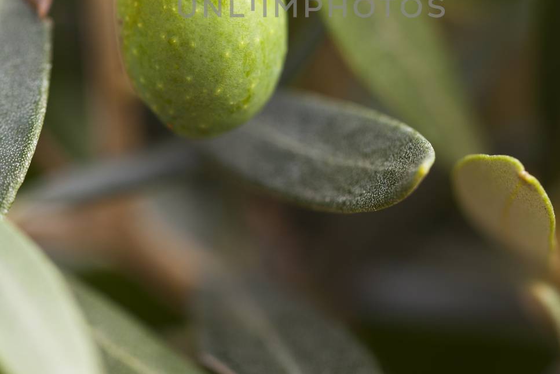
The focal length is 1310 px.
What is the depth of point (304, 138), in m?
0.14
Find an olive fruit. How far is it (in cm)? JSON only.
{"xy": [201, 25], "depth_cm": 12.3}
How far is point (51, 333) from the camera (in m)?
0.10
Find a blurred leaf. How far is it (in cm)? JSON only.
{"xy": [273, 159], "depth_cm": 14.1}
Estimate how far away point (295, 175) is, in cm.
13.6
